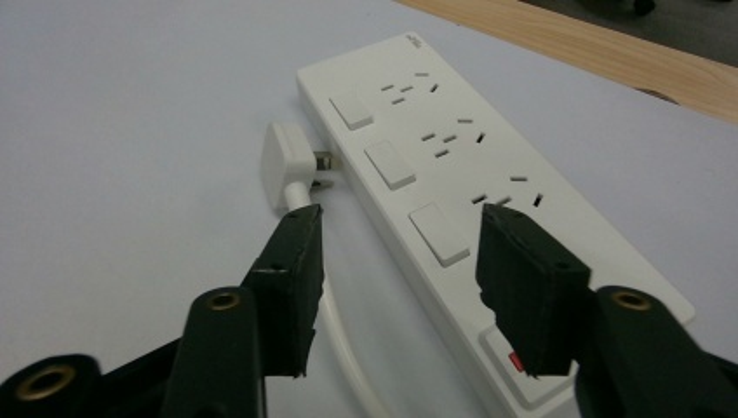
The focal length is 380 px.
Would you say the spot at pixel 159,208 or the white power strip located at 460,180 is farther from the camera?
spot at pixel 159,208

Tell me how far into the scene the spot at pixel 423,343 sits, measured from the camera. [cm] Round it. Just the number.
17

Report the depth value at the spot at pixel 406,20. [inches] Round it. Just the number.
12

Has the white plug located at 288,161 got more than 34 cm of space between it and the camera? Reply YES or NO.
NO

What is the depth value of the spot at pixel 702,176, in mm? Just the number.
210

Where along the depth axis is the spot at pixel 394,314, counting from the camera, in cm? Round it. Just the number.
17

